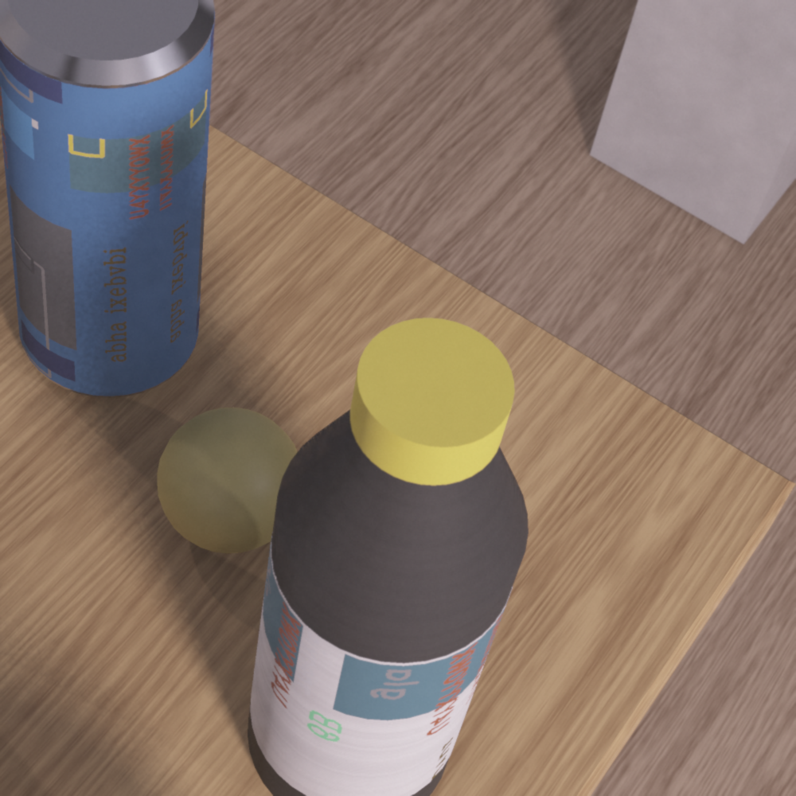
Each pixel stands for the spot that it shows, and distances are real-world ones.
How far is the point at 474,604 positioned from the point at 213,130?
268mm

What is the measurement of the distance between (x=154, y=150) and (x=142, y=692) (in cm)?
14.2

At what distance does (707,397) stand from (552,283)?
175mm

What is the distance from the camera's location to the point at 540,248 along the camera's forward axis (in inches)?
62.18

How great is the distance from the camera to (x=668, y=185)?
5.304 ft

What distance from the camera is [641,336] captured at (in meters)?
1.53

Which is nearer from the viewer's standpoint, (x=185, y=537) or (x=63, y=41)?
(x=63, y=41)

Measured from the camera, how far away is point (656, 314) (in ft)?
5.09

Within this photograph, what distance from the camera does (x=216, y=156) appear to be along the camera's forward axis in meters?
0.56

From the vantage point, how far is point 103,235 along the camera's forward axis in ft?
1.45

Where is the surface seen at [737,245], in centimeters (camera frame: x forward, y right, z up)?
(161.2, 31.8, 14.3)

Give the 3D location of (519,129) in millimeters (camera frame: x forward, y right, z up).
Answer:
(1664, 117, 260)

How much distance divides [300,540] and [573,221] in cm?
128.1

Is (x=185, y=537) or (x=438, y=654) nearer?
(x=438, y=654)

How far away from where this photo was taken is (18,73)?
0.40m

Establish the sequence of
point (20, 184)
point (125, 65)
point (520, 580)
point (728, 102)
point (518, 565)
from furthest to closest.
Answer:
point (728, 102), point (520, 580), point (20, 184), point (125, 65), point (518, 565)

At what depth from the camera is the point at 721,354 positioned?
60.40 inches
